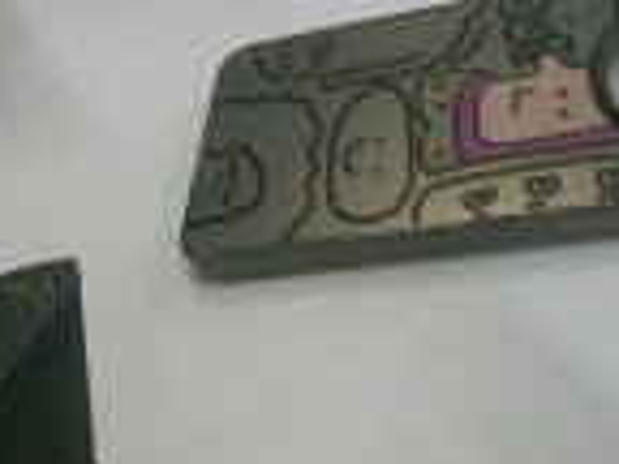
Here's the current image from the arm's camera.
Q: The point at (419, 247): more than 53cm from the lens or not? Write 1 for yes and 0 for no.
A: 0
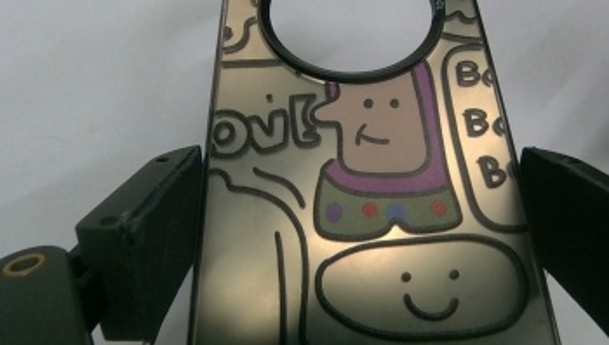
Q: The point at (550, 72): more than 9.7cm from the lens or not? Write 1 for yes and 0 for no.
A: 1
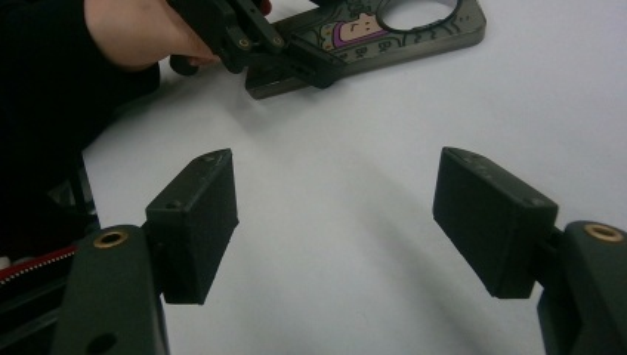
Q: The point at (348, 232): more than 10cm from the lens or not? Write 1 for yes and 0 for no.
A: 1
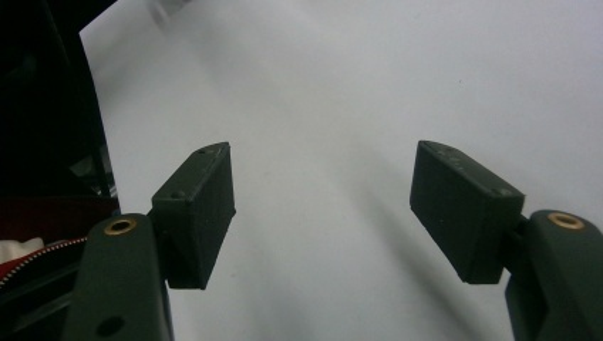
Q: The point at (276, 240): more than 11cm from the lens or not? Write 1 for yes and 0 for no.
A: 1
